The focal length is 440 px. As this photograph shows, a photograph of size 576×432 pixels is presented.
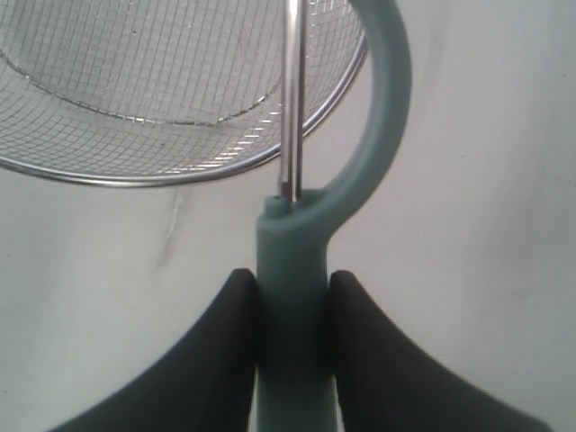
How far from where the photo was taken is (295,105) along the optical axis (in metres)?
0.105

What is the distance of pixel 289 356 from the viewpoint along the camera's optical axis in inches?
4.07

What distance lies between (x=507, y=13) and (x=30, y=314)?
345mm

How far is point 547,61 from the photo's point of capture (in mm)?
255

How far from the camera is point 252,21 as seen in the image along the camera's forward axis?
0.906 ft

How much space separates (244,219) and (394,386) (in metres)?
0.209

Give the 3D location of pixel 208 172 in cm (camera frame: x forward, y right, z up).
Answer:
(21.1, -3.7, 1.2)

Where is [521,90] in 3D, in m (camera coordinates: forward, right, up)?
(0.256, 0.134, 0.061)

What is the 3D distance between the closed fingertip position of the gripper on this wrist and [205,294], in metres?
0.162

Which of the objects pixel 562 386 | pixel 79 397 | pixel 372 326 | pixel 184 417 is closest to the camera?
pixel 184 417

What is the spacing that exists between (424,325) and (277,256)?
0.588ft

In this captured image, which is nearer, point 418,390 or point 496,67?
point 418,390

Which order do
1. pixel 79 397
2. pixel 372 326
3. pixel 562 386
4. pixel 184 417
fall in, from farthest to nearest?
1. pixel 79 397
2. pixel 562 386
3. pixel 372 326
4. pixel 184 417

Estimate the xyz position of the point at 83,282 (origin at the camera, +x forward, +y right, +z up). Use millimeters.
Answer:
(283, -129, -54)

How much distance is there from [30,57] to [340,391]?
29.9cm

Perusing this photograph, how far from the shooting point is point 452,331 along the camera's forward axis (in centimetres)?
25.1

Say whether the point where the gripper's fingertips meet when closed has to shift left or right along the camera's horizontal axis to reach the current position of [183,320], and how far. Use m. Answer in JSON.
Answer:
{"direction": "left", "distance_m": 0.065}

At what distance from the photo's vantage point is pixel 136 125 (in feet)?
0.929

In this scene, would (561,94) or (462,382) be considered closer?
(462,382)

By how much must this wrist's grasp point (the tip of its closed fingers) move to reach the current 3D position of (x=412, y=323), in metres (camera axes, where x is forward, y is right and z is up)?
(0.134, 0.070, -0.038)

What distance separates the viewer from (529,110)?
0.834 ft

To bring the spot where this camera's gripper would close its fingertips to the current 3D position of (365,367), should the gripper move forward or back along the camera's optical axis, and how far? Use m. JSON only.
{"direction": "back", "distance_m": 0.045}

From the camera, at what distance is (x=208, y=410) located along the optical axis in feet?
0.204

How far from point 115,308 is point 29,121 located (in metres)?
0.133

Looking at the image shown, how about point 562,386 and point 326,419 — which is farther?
point 562,386

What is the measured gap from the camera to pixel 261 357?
107 millimetres

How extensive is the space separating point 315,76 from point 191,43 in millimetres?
82
